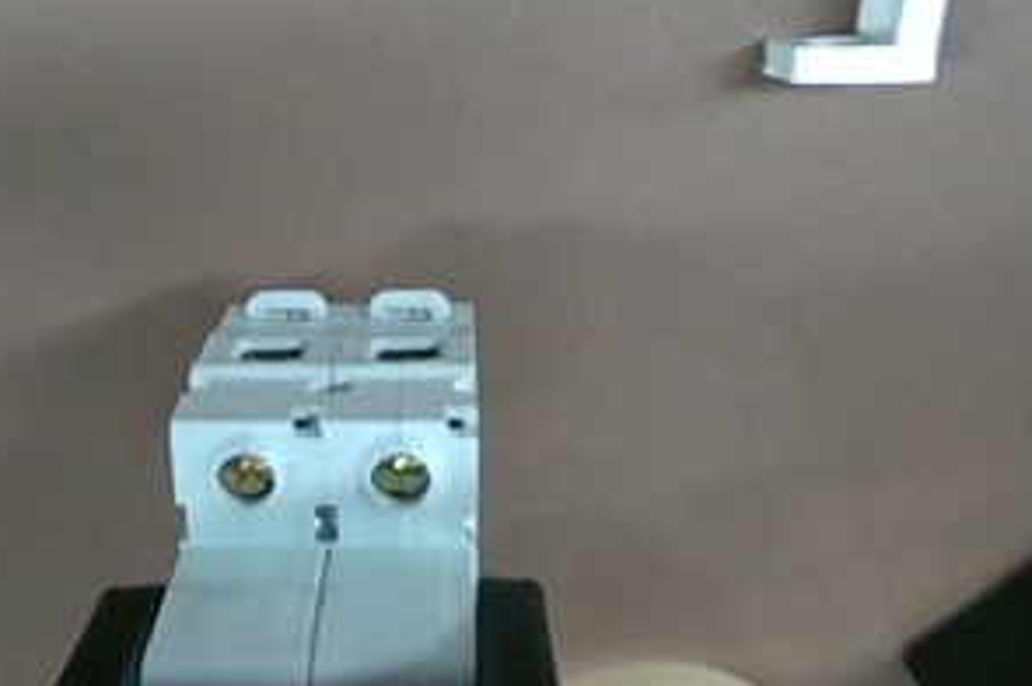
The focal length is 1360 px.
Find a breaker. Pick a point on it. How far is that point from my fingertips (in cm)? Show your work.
Where the fingertips would meet: pixel (318, 656), depth ≈ 16.4 cm
Breaker: pixel (309, 666), depth ≈ 13.9 cm
Forward = object depth − fingertip depth = 13.9 − 16.4 = -2.5 cm
Right of the fingertips ≈ 0.1 cm
Down from the fingertips ≈ -0.8 cm
Straight-line distance = √(forward² + right² + down²) = √((-2.5)² + 0.1² + (-0.8)²) = 2.6 cm
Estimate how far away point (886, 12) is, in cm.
20.6
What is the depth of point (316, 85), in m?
0.22
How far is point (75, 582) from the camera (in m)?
0.24
